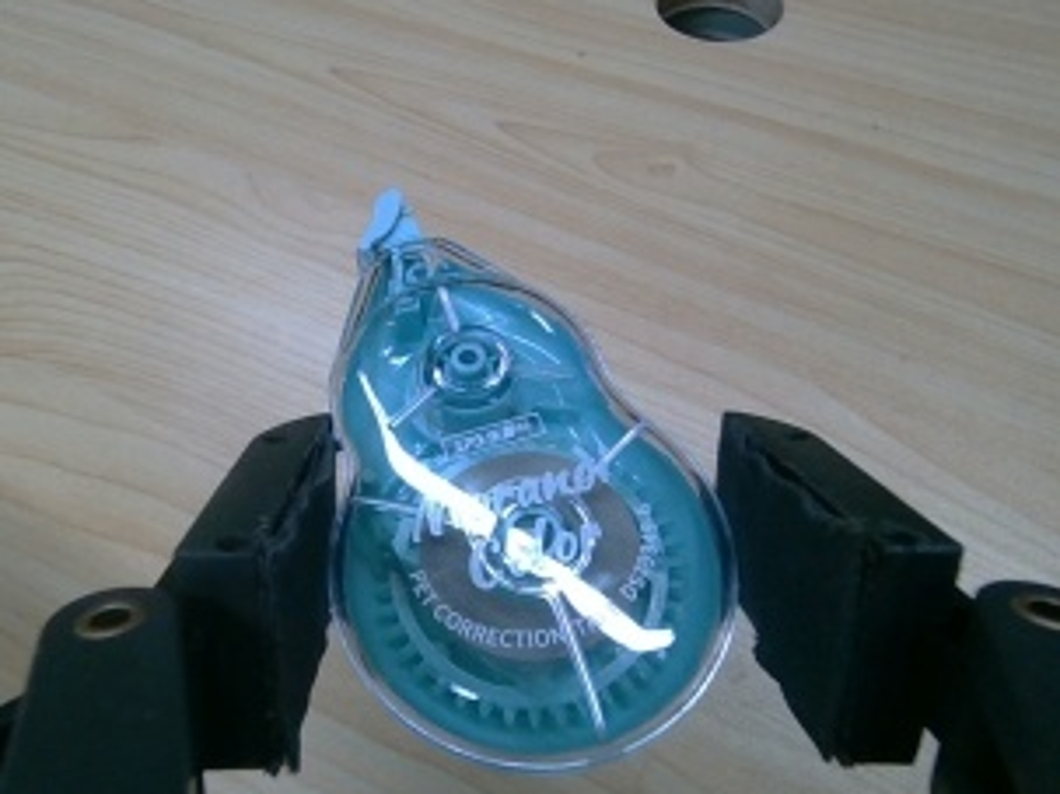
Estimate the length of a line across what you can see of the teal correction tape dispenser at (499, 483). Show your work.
True span ≈ 4.0 cm
Opposite edges: (339, 613), (613, 391)
Apparent span = √((613 − 339)² + (613 − 391)²) = 353 px
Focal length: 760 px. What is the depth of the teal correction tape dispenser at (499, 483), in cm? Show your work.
Depth = focal length × true span / apparent span = 760 × 4.0 / 353 = 8.6 cm
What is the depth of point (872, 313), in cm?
22.5
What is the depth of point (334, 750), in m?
0.177
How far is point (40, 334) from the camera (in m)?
0.244
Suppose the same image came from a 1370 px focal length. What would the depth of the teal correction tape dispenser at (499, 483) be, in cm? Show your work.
Depth = focal length × true span / apparent span = 1370 × 4.0 / 353 = 15.5 cm
